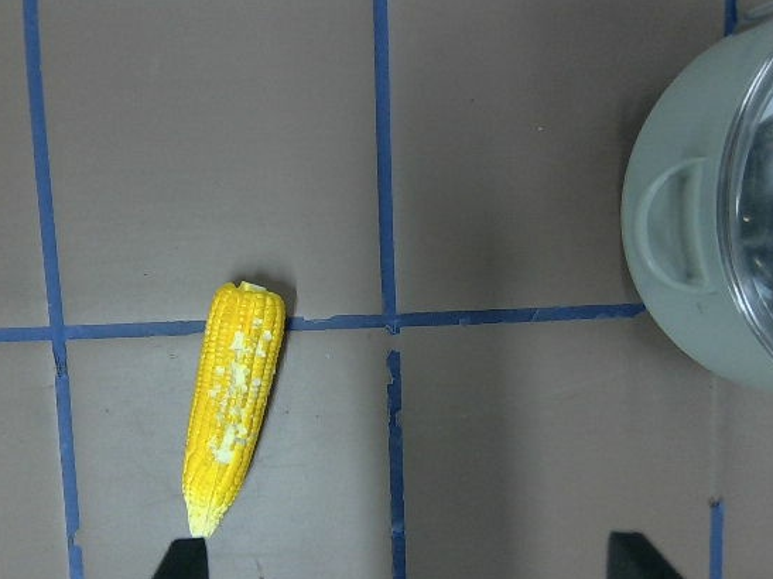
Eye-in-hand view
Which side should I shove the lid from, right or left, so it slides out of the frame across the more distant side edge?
right

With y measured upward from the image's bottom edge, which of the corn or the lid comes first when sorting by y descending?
the lid

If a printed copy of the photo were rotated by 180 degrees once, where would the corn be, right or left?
right

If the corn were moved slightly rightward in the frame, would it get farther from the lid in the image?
no

